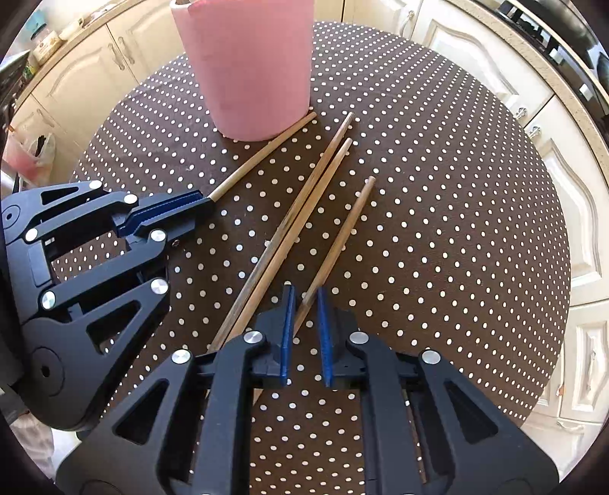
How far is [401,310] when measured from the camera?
0.12 meters

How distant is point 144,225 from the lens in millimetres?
91

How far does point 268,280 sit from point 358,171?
0.276 ft

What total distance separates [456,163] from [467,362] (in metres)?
0.14

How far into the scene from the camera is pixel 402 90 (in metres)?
0.17

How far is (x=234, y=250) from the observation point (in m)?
0.13

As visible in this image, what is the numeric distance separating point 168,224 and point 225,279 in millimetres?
43

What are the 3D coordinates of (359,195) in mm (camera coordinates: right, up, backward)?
(32, 23, -135)

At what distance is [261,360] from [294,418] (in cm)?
6.7

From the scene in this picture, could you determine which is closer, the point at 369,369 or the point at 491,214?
the point at 369,369

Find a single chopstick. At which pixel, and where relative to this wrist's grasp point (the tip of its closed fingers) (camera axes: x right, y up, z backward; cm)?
[342,232], offset (1.9, 3.8, 0.3)

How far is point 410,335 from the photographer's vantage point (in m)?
0.11

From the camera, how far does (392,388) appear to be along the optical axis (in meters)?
0.05

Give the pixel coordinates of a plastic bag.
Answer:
[30, 152]

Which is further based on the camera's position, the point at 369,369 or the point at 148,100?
the point at 148,100

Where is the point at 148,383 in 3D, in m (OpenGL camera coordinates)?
(-0.047, -0.045, -0.048)

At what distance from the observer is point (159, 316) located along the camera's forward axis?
0.07 m

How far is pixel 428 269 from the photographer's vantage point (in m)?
0.12

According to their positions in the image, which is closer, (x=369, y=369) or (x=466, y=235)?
(x=369, y=369)
